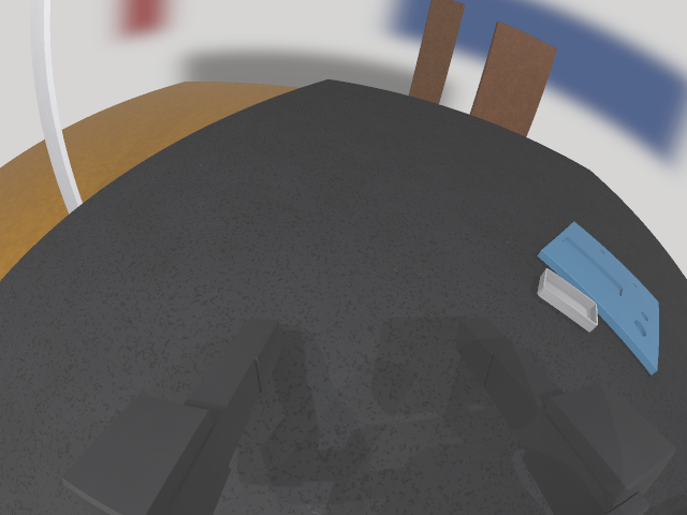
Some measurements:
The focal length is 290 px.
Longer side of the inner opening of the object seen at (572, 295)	6.2 cm
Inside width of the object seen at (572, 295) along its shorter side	3.0 cm
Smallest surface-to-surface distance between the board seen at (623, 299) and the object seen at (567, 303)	0.8 cm
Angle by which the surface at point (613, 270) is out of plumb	89°
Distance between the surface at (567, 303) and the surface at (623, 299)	12.2 cm
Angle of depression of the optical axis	42°
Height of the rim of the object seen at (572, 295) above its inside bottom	0.8 cm
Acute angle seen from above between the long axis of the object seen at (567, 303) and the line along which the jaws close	38°
